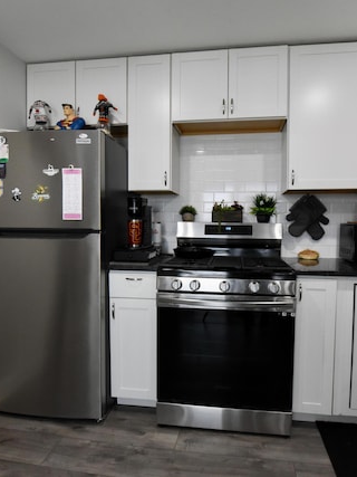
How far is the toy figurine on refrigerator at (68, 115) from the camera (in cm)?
207.6
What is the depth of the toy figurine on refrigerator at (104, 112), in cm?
204.7
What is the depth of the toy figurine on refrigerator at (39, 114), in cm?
210.0
